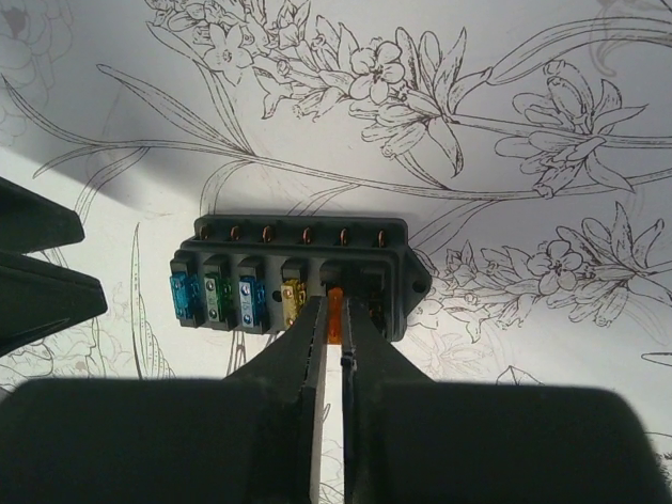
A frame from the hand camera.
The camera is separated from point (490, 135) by 0.153 meters.
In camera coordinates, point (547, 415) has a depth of 0.033 meters.
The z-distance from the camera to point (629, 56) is 0.135 meters.
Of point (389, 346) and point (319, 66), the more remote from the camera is point (319, 66).
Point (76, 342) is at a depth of 0.244 meters.
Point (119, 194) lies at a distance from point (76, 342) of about 0.101 meters.
